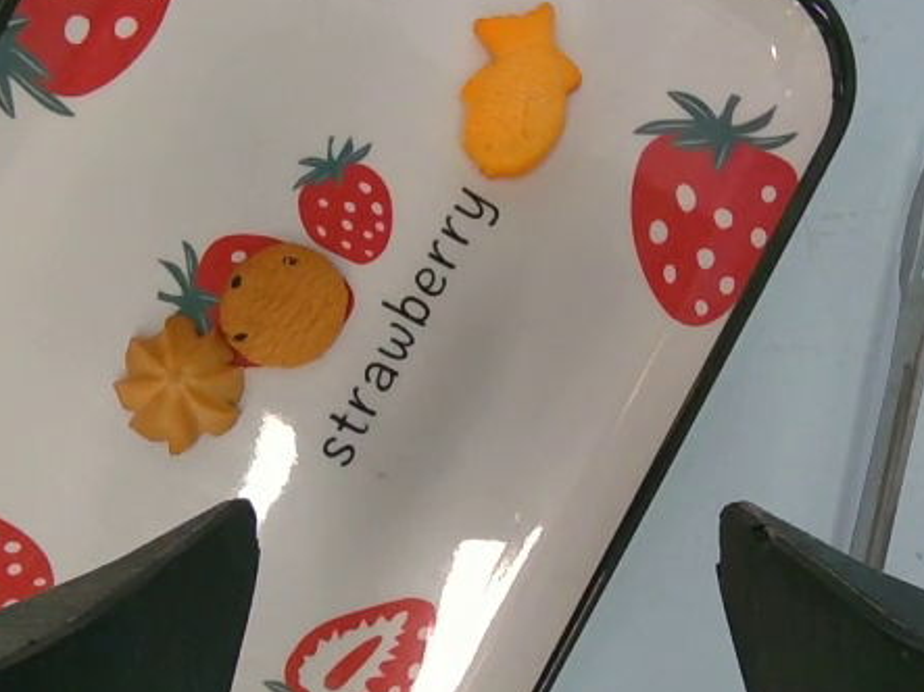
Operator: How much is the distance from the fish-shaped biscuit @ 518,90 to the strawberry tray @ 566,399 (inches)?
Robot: Roughly 4 in
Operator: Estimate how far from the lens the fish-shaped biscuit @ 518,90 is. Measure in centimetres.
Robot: Roughly 28 cm
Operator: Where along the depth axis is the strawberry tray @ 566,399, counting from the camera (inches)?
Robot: Roughly 12 in
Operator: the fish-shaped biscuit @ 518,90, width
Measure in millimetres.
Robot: Roughly 38 mm
